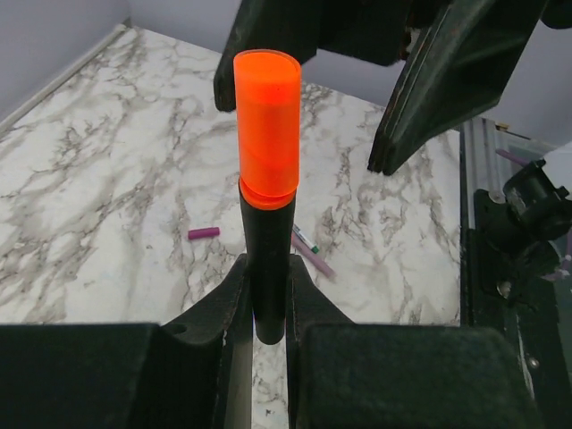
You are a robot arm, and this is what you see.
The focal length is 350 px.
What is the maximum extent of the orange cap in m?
0.04 metres.
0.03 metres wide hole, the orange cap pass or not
Yes.
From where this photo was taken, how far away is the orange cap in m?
0.08 metres.
